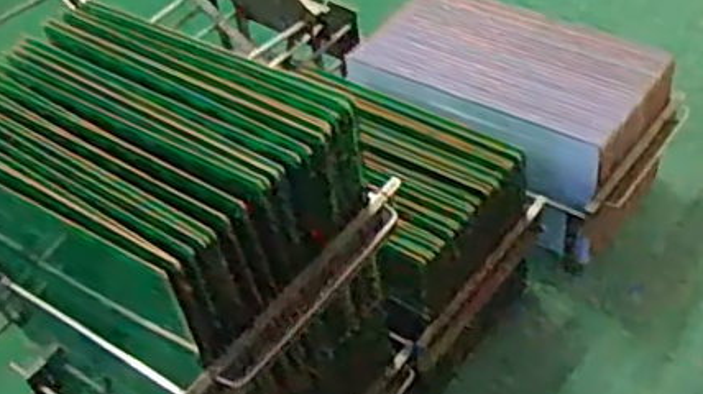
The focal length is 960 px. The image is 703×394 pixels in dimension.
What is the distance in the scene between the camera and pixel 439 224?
159.9 cm

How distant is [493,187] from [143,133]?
65.2 centimetres

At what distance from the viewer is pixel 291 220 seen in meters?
1.199

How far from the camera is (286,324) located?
1.247 meters

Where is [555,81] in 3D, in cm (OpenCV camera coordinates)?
(40.3, -22.8, 187.9)

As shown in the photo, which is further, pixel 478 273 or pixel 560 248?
pixel 560 248

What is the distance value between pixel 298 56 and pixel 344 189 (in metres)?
0.984

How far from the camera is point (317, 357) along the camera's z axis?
4.523 ft

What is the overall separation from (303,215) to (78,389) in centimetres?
72.4

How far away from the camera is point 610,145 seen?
1850mm

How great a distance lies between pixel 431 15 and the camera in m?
1.905

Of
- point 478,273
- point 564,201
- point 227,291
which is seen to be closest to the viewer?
point 227,291

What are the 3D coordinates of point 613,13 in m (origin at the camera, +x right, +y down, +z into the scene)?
(0.709, -0.495, 2.580)

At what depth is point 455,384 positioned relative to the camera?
1.785 meters

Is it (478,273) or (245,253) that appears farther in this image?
(478,273)

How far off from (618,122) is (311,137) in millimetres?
874

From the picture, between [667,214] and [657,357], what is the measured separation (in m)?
0.368

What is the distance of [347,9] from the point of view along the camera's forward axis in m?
2.182

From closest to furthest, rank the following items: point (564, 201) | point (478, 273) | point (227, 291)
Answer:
point (227, 291), point (478, 273), point (564, 201)

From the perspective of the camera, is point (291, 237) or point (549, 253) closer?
point (291, 237)

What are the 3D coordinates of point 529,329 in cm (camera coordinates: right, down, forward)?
(34.8, 25.8, 186.3)

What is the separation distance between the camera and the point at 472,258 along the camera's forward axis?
1.657 m

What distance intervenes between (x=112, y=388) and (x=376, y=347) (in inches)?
19.78
